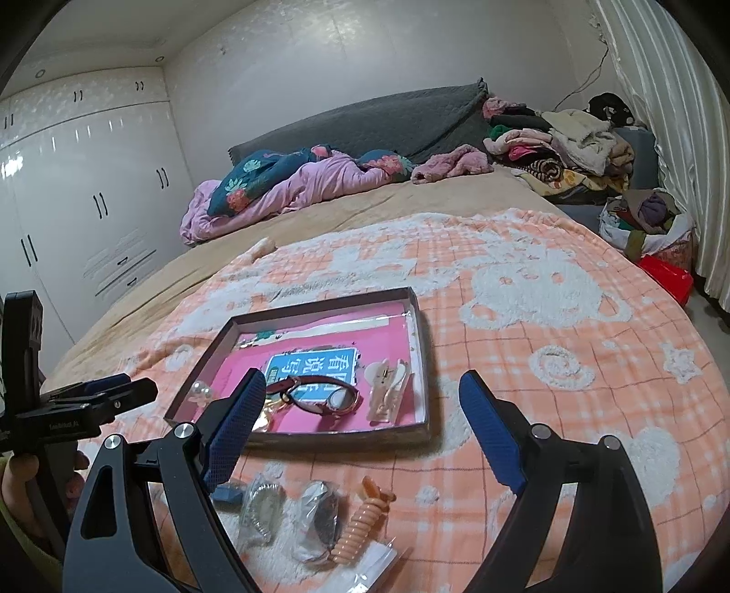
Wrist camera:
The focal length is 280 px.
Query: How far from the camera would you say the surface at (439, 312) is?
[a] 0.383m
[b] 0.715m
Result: a
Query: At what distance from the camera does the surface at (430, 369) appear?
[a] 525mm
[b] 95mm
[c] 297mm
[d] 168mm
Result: c
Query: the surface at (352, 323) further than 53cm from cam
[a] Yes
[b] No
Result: b
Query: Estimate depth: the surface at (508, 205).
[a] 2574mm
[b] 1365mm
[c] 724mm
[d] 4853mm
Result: c
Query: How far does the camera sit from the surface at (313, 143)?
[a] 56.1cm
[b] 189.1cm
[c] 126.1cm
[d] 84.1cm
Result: b
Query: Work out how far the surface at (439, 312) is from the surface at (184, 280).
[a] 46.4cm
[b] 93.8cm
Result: b
